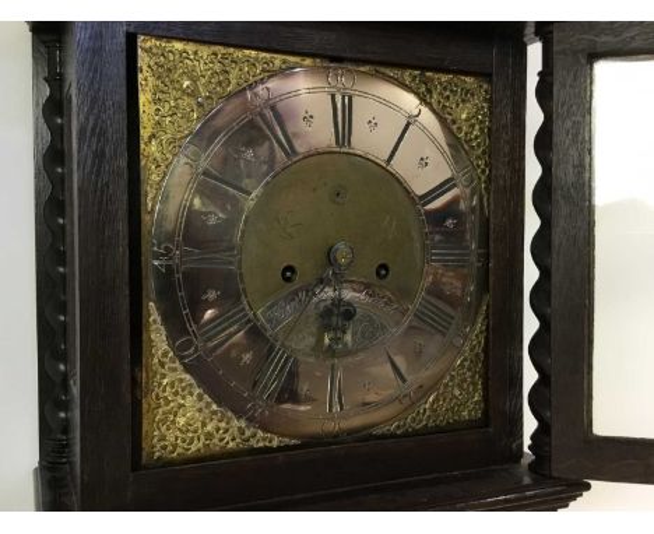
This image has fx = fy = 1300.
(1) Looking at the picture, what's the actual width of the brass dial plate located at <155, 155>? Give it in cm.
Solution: Roughly 26.0 cm.
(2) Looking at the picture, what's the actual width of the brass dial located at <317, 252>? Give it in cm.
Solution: Roughly 25.5 cm.
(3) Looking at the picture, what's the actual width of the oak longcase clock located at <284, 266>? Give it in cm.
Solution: Roughly 46.9 cm.
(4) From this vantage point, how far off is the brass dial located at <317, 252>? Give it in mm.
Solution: Roughly 894 mm.
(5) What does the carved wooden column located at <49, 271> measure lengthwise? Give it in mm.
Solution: Roughly 366 mm.
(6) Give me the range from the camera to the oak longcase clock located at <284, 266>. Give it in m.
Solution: Roughly 0.885 m.
